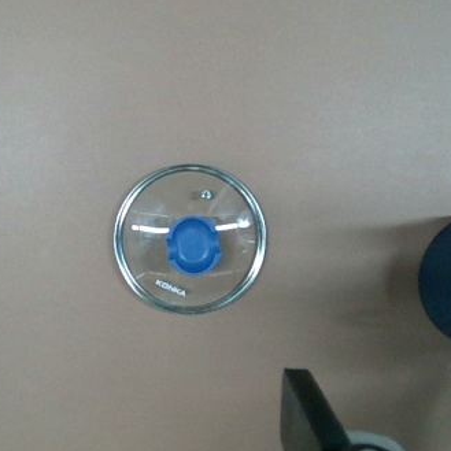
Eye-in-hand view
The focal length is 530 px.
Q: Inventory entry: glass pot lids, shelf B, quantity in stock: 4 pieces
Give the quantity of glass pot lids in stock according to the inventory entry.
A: 4 pieces
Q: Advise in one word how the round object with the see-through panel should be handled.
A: Gently
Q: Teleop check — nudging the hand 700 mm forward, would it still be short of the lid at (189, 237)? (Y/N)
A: N
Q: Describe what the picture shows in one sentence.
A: A round glass lid with a metal rim and a blue knob lies on a plain brownish surface, with a dark blue object partly visible at the right edge and part of a dark gripper at the bottom.
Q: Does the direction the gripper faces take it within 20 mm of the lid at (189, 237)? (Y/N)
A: N
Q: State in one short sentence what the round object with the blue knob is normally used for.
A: It is used to cover a pot or pan during cooking.
